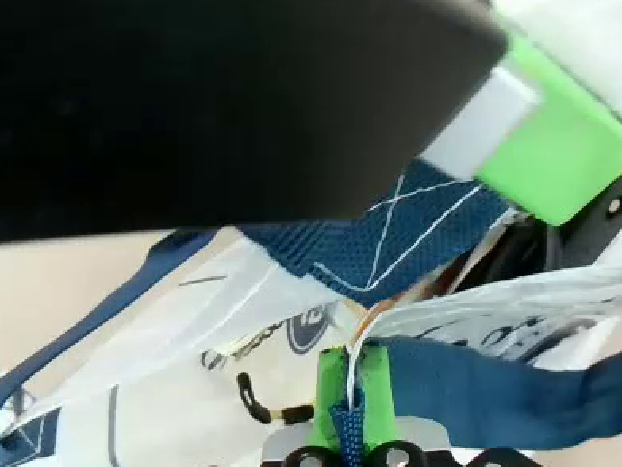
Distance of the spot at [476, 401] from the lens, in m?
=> Approximately 0.152 meters
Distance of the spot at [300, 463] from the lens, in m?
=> Approximately 0.103 meters
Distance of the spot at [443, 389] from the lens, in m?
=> Approximately 0.151 meters
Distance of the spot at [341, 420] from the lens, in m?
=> Approximately 0.119 meters
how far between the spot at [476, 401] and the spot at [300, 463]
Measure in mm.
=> Approximately 70 millimeters
